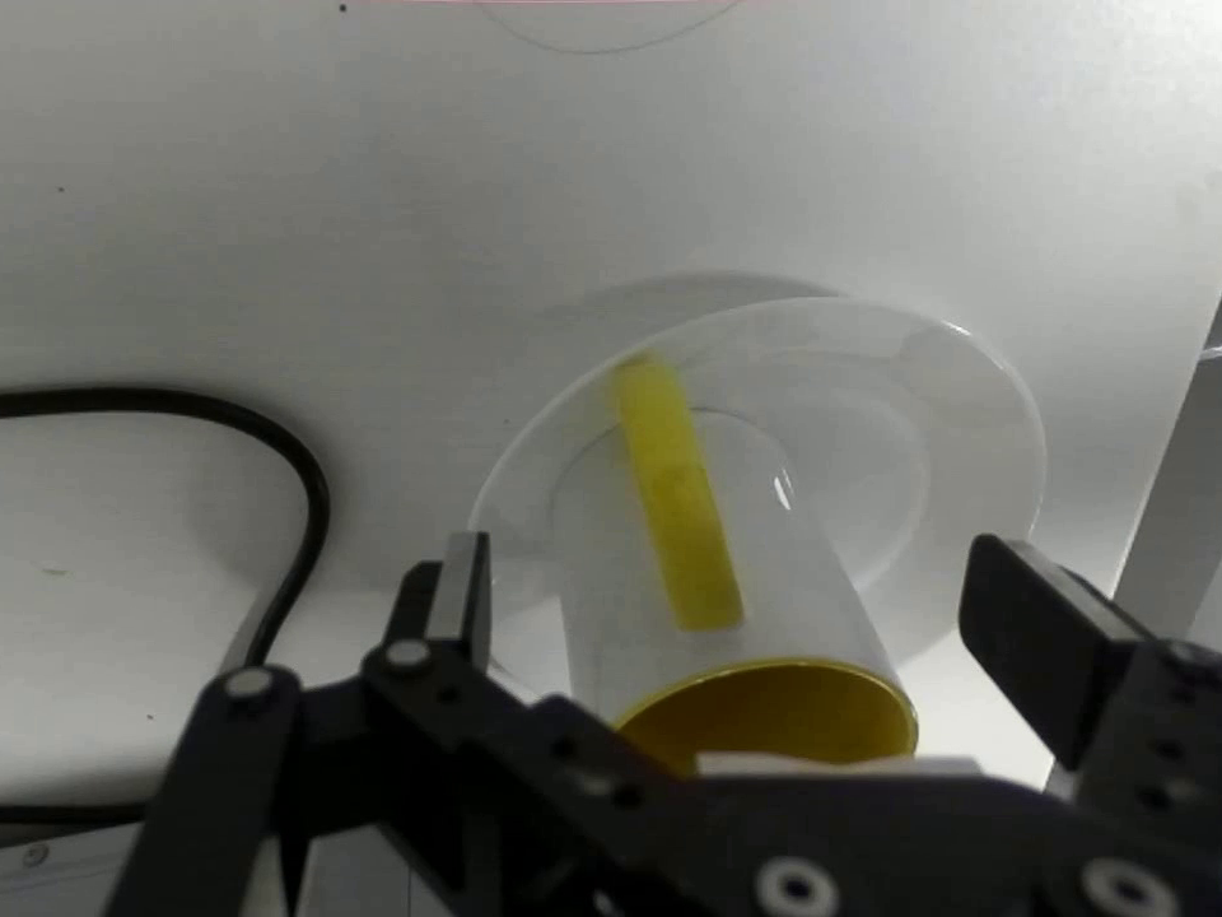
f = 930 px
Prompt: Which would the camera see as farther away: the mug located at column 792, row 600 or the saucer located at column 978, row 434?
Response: The saucer

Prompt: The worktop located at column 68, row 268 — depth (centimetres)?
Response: ~22.6 cm

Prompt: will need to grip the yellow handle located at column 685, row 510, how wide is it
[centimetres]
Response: ~1.6 cm

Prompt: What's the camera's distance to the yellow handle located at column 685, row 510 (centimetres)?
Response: ~19.5 cm

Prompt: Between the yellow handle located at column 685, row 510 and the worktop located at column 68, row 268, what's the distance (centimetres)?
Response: ~16.0 cm

